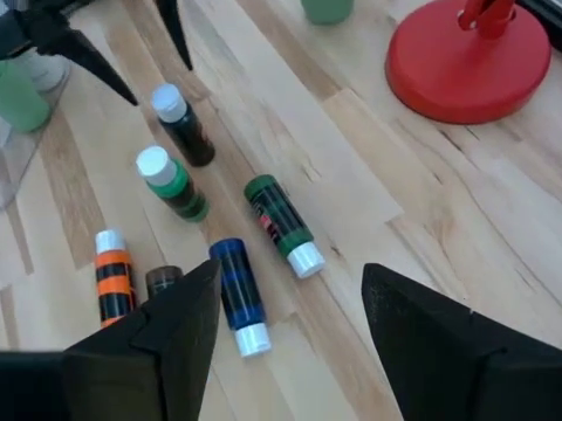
- Seen from the camera, does reaching the cylindrical orange bottle seen at column 115, row 290 from its left put the hand between the cap seen at column 306, row 257 and the cylindrical orange bottle seen at column 115, row 290?
= no
- Would pushing the cylindrical orange bottle seen at column 115, row 290 to the left, as seen from the camera, move it toward the cap seen at column 306, row 257?
= no
